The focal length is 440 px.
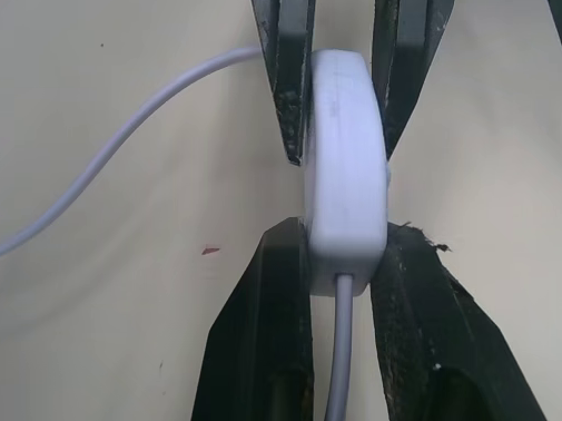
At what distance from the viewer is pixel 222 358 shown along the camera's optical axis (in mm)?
65

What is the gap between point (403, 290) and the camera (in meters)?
0.068

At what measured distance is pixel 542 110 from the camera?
0.701 ft

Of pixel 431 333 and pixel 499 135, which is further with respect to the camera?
pixel 499 135

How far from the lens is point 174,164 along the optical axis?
20.6cm

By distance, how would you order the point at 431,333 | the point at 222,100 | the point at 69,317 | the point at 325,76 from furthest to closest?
the point at 222,100 → the point at 69,317 → the point at 325,76 → the point at 431,333

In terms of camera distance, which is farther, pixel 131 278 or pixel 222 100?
pixel 222 100

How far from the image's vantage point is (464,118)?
0.696 feet

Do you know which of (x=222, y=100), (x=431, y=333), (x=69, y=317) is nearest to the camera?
(x=431, y=333)

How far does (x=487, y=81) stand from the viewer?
22.7 cm

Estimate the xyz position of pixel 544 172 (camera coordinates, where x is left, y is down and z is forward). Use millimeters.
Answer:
(-120, -17, 192)

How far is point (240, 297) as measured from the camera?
0.070 meters

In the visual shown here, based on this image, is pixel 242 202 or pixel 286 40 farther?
pixel 242 202

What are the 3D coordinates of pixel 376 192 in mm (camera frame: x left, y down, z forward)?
(-17, -3, 79)

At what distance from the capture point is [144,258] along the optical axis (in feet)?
0.590

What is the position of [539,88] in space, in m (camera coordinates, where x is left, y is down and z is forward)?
(-0.137, -0.065, 0.224)

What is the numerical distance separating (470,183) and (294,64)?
4.89 inches

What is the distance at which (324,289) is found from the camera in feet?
0.281

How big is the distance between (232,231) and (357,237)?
0.372ft

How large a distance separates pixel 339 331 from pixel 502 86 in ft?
0.657

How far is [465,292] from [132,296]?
5.33 inches

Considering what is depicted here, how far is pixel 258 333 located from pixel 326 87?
0.051 metres
